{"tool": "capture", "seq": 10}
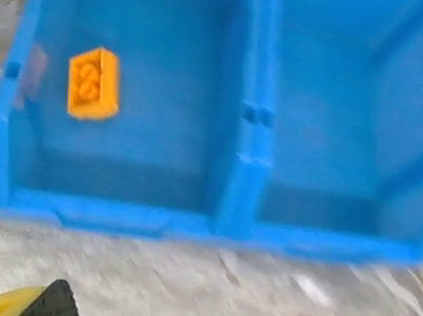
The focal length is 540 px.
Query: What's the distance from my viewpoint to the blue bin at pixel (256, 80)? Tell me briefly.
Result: It's 346 mm away.
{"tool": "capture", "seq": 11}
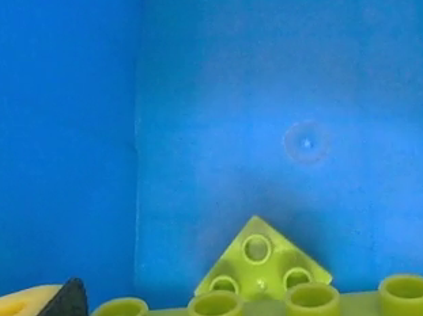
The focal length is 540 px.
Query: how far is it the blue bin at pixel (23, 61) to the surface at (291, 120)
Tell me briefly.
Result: Around 96 mm.
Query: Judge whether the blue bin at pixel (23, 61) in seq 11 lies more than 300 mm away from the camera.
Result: no
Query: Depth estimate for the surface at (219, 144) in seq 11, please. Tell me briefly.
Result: Approximately 197 mm.
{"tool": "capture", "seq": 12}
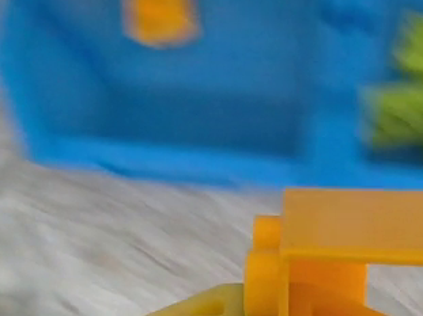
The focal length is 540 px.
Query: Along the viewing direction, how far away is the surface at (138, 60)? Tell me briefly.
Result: The depth is 341 mm.
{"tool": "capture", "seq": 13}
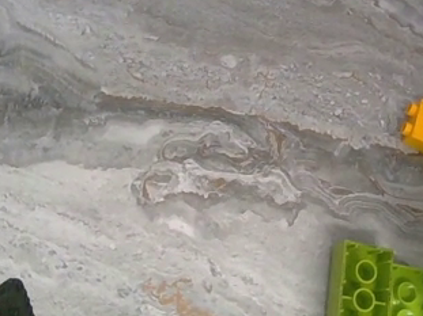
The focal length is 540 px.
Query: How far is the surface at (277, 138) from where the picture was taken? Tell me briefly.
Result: Looks like 350 mm.
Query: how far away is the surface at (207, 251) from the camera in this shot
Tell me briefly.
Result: Looks like 323 mm.
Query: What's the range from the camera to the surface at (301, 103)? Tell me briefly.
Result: The camera is 359 mm from the surface at (301, 103).
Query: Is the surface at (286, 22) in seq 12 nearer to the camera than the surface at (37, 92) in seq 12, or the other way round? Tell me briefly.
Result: That's the surface at (37, 92) in seq 12.
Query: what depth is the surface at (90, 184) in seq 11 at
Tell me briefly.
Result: About 167 mm.
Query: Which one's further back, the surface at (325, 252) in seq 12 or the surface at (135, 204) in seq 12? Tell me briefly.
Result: It would be the surface at (135, 204) in seq 12.
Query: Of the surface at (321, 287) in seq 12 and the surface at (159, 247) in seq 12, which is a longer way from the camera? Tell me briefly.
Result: the surface at (159, 247) in seq 12
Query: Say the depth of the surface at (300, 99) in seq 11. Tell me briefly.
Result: Approximately 193 mm.
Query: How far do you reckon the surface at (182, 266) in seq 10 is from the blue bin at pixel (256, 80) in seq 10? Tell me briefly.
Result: ~153 mm
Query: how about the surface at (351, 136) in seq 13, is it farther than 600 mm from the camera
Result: no
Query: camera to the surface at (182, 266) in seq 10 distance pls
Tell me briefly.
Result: It's roughly 407 mm from the lens.
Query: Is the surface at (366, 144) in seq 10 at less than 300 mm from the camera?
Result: no
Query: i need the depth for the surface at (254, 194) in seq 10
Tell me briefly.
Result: Approximately 342 mm.
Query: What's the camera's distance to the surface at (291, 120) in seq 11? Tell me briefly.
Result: Roughly 193 mm.
